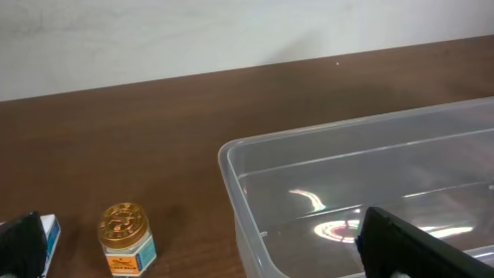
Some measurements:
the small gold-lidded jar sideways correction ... Left: 2.4 in
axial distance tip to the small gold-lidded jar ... 4.2 in
